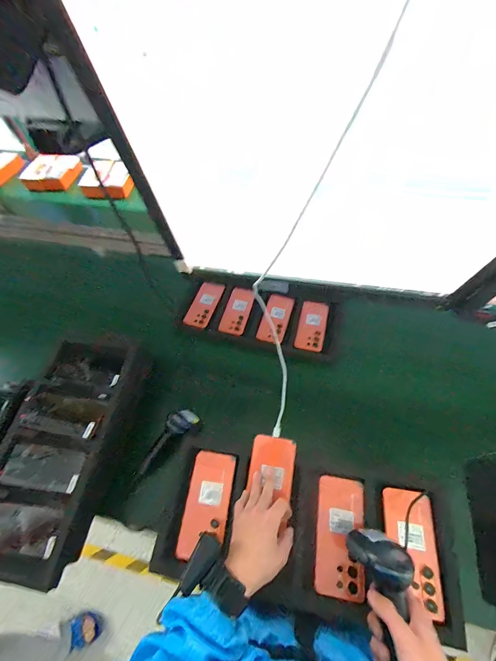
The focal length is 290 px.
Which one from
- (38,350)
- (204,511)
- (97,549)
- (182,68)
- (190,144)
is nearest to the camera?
(182,68)

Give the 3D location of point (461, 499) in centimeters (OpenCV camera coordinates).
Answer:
(48.0, 38.1, 64.6)

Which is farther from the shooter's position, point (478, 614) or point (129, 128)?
point (478, 614)

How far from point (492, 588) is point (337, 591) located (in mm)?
350

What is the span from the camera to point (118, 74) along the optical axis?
0.679ft

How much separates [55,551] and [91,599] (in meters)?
0.92

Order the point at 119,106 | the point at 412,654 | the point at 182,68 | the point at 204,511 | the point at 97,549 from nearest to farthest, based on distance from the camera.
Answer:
1. the point at 119,106
2. the point at 182,68
3. the point at 412,654
4. the point at 204,511
5. the point at 97,549

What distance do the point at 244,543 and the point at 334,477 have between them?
0.21 meters

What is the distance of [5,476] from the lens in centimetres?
61.1

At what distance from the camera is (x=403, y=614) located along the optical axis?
366mm

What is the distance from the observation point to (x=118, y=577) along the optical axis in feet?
4.04

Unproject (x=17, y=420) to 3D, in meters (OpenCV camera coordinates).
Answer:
(-0.558, 0.217, 0.696)

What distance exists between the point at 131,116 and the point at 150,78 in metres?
0.04

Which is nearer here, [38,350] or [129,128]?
[129,128]

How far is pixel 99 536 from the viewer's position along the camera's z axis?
1238 mm

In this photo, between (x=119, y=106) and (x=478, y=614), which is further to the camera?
(x=478, y=614)

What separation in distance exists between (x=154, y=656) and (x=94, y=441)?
427mm

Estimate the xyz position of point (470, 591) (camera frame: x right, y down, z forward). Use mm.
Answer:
(437, 512, 563)

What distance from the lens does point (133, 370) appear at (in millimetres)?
746

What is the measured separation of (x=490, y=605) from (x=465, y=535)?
0.354ft

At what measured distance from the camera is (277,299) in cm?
92.9

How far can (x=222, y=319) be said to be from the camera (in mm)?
907

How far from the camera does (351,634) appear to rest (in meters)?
0.43
